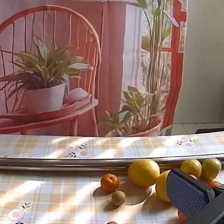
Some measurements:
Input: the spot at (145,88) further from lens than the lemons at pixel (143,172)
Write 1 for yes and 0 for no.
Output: 1
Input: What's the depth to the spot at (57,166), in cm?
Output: 53.0 centimetres.
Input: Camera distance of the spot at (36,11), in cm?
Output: 69.5 centimetres.
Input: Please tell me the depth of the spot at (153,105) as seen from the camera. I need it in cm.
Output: 118.2 centimetres.
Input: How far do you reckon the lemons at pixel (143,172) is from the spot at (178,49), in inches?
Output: 32.0 inches.
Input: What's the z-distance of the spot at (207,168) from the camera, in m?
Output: 0.523 metres.
